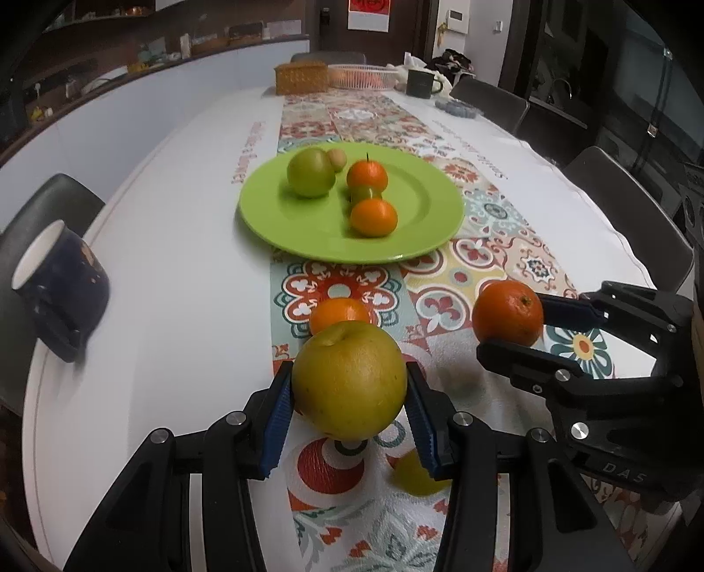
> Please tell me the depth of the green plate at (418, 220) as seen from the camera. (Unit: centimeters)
23.5
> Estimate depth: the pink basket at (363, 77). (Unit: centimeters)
64.5
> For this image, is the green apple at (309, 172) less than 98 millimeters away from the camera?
nope
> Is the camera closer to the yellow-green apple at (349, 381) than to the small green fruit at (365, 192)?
yep
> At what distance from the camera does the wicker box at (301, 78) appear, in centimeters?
59.3
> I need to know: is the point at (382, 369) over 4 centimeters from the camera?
yep
